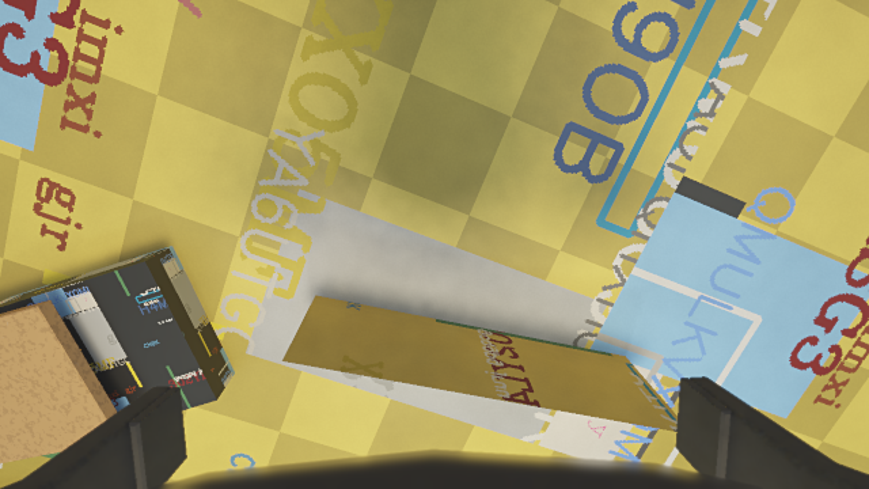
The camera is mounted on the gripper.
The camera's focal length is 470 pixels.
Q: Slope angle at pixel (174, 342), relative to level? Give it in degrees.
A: 0
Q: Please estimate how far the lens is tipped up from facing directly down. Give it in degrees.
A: 17
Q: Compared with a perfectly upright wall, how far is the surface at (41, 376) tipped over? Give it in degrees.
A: 80
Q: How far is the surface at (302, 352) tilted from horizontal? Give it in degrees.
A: 90
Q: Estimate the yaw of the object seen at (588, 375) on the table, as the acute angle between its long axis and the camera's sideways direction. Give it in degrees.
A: 13
